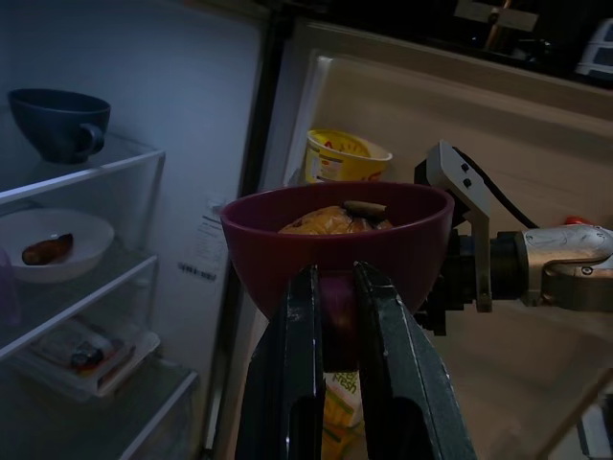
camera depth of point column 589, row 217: 37.5 cm.
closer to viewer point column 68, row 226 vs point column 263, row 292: Point column 263, row 292.
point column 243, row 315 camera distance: 59.4 cm.
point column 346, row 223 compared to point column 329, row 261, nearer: Point column 329, row 261.
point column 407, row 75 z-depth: 38.7 cm.
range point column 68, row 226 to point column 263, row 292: 52.4 cm.
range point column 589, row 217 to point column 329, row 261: 38.1 cm.
